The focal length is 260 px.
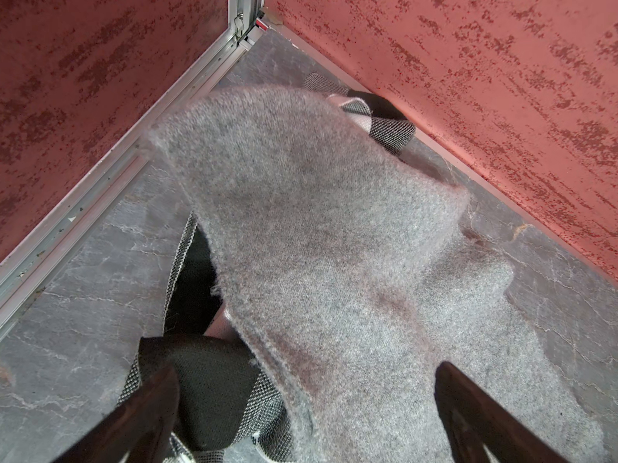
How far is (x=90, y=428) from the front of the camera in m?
0.19

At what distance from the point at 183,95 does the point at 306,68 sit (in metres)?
0.16

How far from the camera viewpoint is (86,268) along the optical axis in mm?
214

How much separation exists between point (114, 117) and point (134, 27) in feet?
0.28

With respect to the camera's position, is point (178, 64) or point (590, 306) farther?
point (590, 306)

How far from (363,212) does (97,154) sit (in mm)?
284

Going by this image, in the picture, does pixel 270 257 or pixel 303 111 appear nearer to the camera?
pixel 303 111

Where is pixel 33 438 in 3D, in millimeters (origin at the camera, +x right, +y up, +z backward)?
(-195, -137, -183)

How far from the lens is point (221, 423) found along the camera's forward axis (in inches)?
6.53

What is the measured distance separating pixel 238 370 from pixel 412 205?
0.542 feet

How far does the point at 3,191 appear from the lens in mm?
204

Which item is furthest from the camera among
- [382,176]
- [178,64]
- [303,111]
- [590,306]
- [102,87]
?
[590,306]

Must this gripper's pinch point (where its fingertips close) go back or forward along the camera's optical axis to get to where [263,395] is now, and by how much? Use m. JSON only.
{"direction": "forward", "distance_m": 0.074}

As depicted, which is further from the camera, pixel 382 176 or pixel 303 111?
pixel 382 176

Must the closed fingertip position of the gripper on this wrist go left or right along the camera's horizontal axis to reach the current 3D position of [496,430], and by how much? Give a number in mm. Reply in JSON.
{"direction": "right", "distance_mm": 48}

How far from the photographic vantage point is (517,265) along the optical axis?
35.1 centimetres

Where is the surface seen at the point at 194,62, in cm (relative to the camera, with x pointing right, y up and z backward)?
(-15.0, 20.8, -33.8)

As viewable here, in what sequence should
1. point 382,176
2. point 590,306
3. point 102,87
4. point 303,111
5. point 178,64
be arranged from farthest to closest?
point 590,306, point 178,64, point 102,87, point 382,176, point 303,111

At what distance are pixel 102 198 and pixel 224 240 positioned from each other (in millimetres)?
165

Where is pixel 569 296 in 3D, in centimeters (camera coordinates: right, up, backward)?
(36.3, -8.4, -36.4)

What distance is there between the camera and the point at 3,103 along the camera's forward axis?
0.17 metres

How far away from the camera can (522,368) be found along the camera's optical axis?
0.31m

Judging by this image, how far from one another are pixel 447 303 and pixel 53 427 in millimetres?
352

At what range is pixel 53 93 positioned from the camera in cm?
19.8

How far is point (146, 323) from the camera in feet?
0.71

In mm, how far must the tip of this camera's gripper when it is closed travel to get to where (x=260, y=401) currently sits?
98

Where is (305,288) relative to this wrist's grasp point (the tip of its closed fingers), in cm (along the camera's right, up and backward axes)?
(-0.2, 1.0, -9.8)
